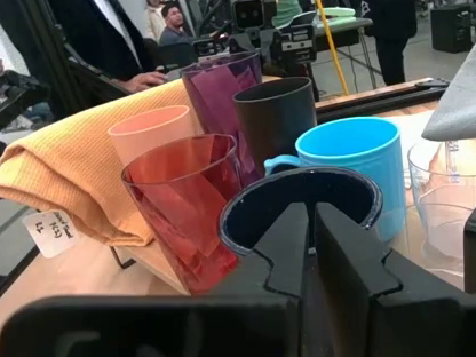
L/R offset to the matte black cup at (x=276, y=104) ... 12 millimeters to the left
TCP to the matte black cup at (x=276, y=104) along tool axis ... 224 millimeters
